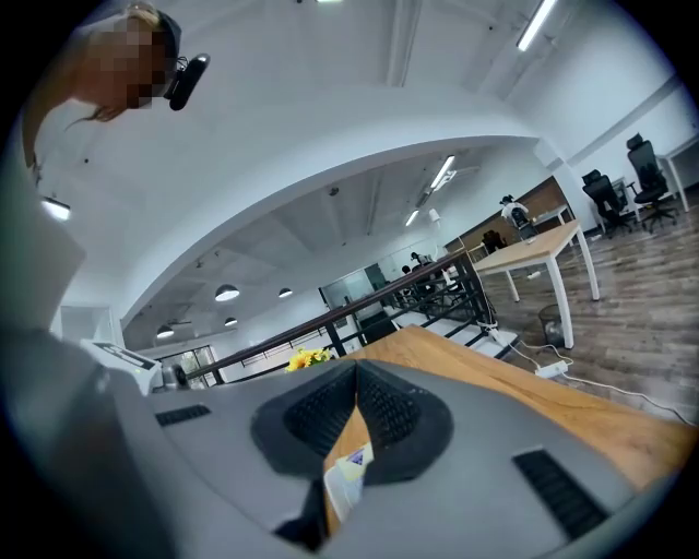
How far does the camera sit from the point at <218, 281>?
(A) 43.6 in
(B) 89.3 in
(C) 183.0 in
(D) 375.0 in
(C)
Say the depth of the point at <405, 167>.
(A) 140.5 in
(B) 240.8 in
(A)
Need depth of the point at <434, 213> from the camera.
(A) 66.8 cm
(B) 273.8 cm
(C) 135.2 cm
(C)
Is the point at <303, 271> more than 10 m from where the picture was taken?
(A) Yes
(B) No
(B)
